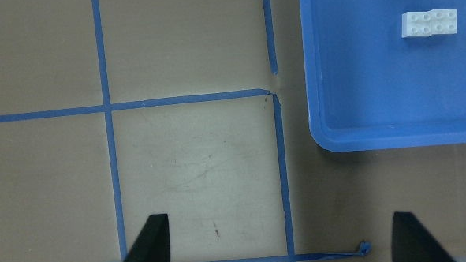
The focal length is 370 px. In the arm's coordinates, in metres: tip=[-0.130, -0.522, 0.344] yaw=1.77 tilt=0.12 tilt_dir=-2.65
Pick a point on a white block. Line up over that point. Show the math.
White block: pixel (435, 21)
Going straight down, the gripper lands at: (274, 126)
Gap right in the image ≈ 0.211 m
Gap up in the image ≈ 0.138 m
Image right, in the arm's axes = (cos(yaw), sin(yaw)) = (cos(1.77), sin(1.77)) = (-0.198, 0.980)
Image up, in the arm's axes = (-sin(yaw), cos(yaw)) = (-0.980, -0.198)
Move = gap right * image right + gap up * image up = 0.211 * (-0.198, 0.980) + 0.138 * (-0.980, -0.198) = (-0.177, 0.179) m
Goal = tip + move = (-0.130, -0.522) + (-0.177, 0.179) = (-0.307, -0.343) m
Distance to move = sqrt((-0.177)^2 + 0.179^2) = 0.252 m
Lined up before the move (within 0.02 m)? 0.252 >= 0.02, so no
